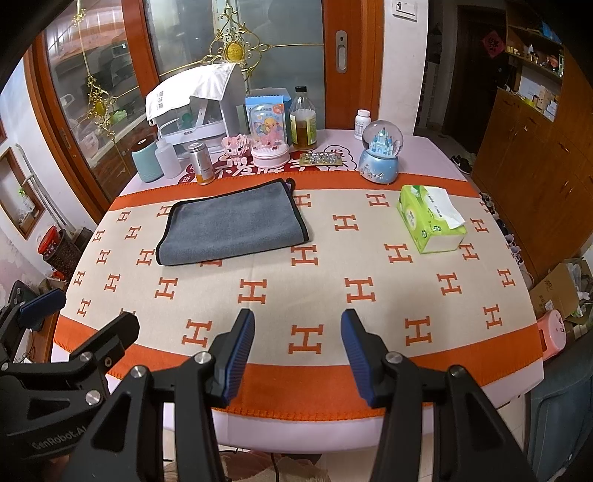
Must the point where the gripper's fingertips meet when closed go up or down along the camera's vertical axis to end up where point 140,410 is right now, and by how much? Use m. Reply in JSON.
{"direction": "down", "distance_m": 0.017}

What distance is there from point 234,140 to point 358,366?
0.633 m

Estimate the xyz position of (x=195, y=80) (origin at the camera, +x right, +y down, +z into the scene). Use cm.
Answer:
(-29.2, -50.2, 45.8)

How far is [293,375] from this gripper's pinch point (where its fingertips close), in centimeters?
20.2

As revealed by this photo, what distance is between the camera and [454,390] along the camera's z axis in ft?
0.188

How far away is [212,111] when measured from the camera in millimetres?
557

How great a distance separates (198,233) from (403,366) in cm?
44.5

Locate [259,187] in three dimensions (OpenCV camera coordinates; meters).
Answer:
(-0.088, -0.156, 0.504)

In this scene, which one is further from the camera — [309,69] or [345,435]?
[309,69]

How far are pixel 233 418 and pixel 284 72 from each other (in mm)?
935

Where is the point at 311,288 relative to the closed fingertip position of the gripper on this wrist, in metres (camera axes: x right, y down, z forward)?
(0.022, 0.018, 0.235)

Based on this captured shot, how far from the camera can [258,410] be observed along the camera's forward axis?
0.830 feet

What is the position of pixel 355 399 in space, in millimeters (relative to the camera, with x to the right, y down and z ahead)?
(78, 196, 255)

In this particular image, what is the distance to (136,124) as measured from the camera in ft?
4.333

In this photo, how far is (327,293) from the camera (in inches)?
14.09

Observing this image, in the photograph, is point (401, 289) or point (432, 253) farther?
point (432, 253)

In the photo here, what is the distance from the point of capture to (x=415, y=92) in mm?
582

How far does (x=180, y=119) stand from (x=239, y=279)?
1.944 ft

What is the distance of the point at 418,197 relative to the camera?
388 mm

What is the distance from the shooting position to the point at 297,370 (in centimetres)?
28.8

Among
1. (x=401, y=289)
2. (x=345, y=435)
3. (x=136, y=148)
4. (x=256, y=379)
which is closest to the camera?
(x=345, y=435)

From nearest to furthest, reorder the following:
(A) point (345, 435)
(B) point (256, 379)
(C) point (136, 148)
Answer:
(A) point (345, 435)
(B) point (256, 379)
(C) point (136, 148)

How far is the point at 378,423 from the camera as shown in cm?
23.0

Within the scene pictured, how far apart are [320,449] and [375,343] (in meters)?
0.251

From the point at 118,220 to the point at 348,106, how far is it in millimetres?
852

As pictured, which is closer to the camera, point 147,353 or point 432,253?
point 147,353

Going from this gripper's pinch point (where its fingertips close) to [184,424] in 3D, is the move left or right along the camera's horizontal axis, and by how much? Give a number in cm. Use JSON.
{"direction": "left", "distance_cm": 3.7}
